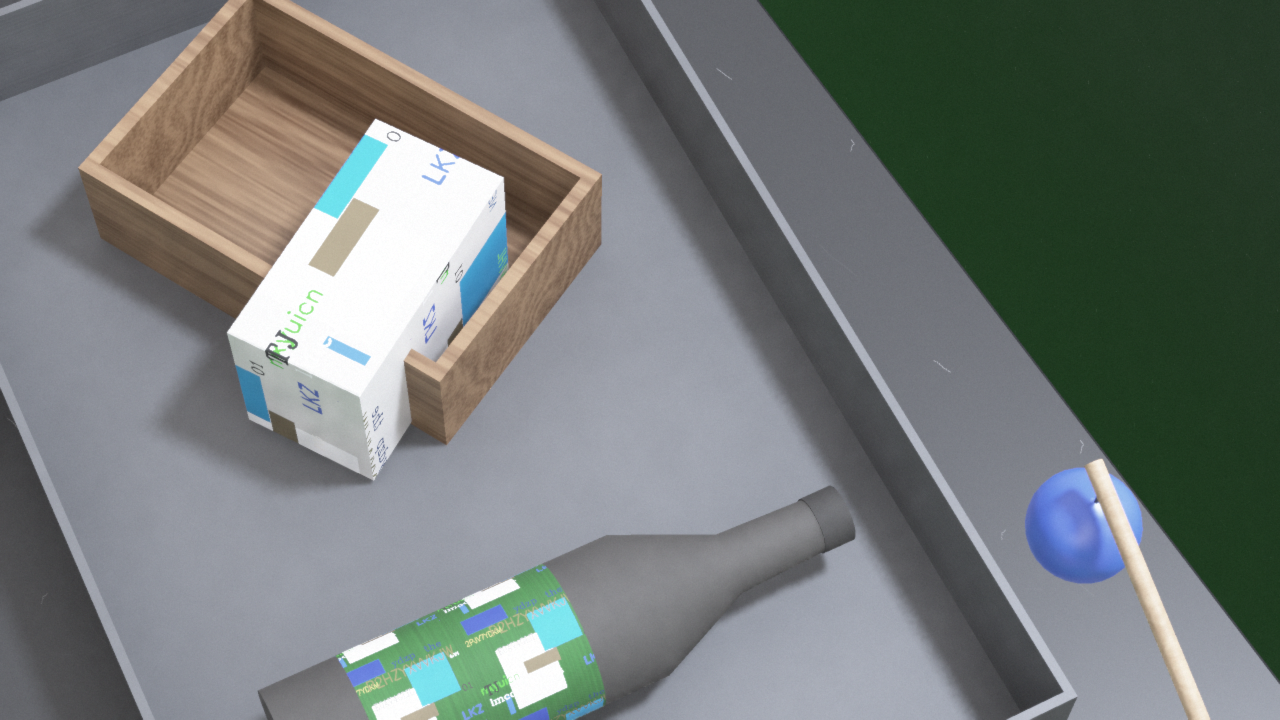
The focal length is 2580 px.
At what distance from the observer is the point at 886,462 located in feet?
4.38

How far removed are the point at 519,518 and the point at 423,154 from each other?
0.639ft

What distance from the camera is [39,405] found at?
4.489ft

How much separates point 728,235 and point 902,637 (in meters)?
0.25

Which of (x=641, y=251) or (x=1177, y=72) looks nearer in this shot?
(x=641, y=251)

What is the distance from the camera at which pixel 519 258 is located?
133.4cm

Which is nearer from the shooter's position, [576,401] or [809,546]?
[809,546]

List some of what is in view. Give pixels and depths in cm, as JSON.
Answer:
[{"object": "bottle", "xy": [563, 627], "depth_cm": 123.2}, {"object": "bin", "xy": [281, 148], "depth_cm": 144.5}]

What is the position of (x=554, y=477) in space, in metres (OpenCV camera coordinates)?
(-0.045, 0.062, 1.353)

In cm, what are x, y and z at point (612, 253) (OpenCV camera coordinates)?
(-1.5, -5.9, 141.9)

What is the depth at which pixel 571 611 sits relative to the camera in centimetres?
123.5

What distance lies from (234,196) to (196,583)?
0.23m

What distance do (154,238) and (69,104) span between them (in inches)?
5.34

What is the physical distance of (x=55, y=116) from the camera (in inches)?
57.32

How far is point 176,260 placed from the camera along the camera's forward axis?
137.8cm

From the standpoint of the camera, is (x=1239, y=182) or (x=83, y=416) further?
(x=1239, y=182)

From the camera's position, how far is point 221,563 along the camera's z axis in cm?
132.6

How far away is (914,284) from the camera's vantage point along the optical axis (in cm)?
141.6
